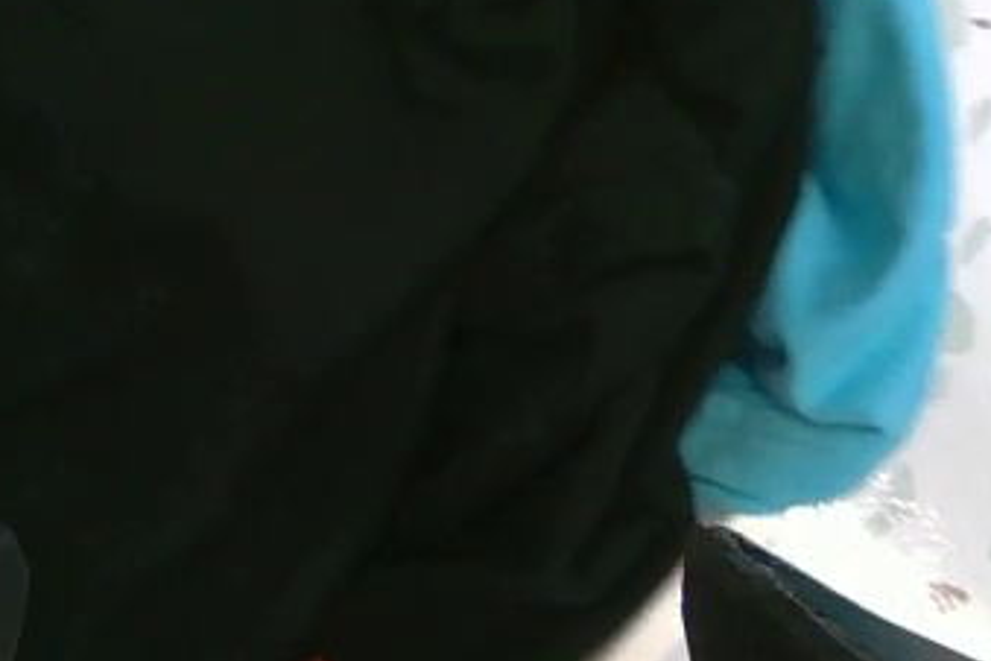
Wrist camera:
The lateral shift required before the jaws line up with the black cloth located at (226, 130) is 28 mm to the left.
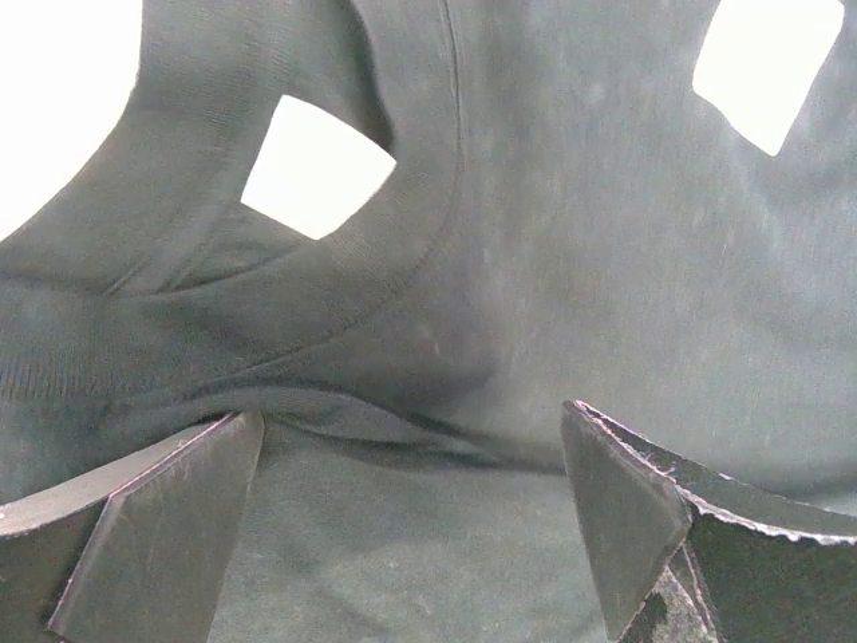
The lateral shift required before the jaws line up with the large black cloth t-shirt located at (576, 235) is 53 mm to the right.
